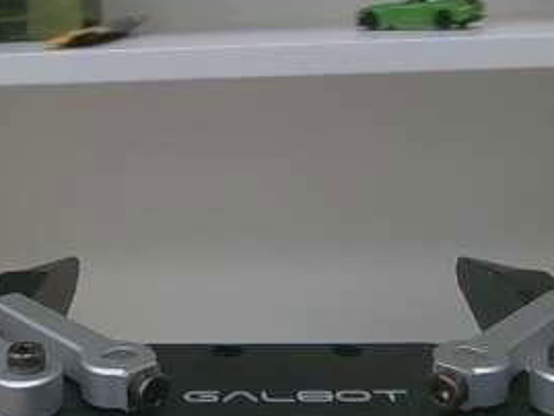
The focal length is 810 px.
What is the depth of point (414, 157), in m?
0.69
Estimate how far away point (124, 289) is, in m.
0.72
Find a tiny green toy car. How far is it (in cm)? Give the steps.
Pixel: (433, 9)
Opposite edges: (358, 13), (484, 7)
Size in the image = √((484 − 358)² + (13 − 7)²) = 126 px
Actual size ≈ 7.9 cm
Distance = focal length × actual size ÷ size in the image = 810 × 7.9 ÷ 126 = 50.8 cm
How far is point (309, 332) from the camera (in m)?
0.71
